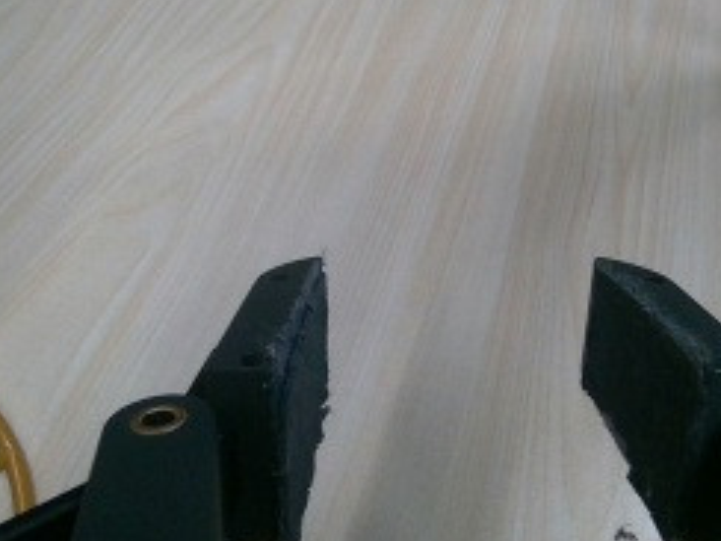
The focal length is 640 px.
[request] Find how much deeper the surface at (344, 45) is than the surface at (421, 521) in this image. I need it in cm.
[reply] Close to 13.5 centimetres.
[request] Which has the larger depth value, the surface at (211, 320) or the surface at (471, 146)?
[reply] My answer is the surface at (471, 146).
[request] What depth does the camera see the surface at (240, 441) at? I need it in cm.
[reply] Looks like 7.6 centimetres.
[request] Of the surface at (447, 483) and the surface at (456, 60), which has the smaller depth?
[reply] Looks like the surface at (447, 483).
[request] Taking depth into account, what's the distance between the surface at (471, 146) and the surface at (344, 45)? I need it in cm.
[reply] I'd say 9.0 centimetres.
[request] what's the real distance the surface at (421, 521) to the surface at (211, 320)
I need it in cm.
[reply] 9.3 centimetres
